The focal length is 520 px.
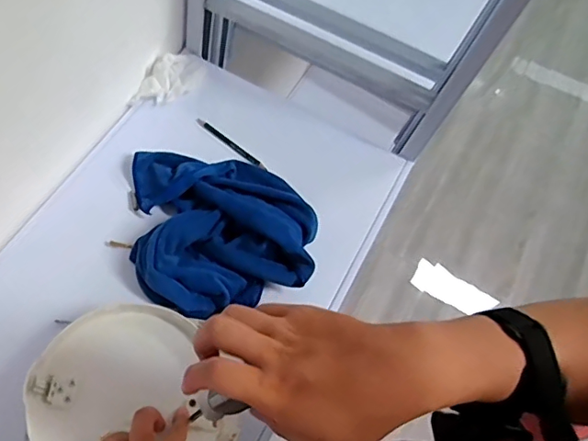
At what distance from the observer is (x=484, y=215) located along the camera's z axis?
2.03 m

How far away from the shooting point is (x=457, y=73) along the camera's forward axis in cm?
68.3

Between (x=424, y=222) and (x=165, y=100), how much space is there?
4.511 feet

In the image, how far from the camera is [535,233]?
6.651 ft

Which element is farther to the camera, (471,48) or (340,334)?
(471,48)

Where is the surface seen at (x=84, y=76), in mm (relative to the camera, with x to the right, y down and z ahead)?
(-307, -211, 721)

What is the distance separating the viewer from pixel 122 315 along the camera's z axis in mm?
559

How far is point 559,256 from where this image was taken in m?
2.00

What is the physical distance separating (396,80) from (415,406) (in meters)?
0.54

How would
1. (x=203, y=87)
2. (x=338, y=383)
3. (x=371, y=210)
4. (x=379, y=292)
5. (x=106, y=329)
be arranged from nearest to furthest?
1. (x=338, y=383)
2. (x=106, y=329)
3. (x=371, y=210)
4. (x=203, y=87)
5. (x=379, y=292)

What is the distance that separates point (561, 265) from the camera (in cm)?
198.7

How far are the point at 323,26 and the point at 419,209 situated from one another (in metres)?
1.28

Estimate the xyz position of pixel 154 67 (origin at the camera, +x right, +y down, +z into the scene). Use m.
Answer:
(-0.210, -0.231, 0.761)

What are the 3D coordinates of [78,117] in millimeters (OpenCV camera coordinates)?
(-320, -155, 731)

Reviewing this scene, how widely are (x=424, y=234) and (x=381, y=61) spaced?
49.53 inches

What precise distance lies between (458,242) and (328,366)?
172.8 centimetres

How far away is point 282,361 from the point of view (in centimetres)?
33.3

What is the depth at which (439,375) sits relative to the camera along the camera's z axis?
13.12 inches

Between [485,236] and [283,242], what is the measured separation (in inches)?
60.29

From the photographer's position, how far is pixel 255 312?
363 mm

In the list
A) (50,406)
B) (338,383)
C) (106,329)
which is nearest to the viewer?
(338,383)

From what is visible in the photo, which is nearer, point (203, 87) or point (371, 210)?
point (371, 210)
